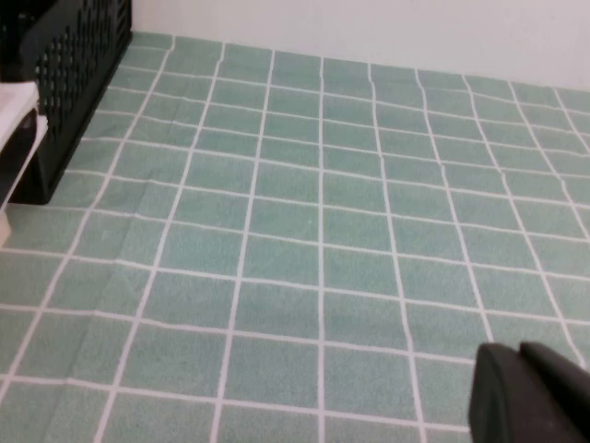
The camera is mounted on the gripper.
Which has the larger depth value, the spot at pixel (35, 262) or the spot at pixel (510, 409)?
spot at pixel (35, 262)

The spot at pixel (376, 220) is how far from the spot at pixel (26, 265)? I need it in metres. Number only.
0.209

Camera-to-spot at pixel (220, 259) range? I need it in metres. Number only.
0.318

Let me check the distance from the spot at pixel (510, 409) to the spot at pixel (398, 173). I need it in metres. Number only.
0.335

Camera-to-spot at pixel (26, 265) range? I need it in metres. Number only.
0.293

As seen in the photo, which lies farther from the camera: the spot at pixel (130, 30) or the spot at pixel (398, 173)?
spot at pixel (130, 30)

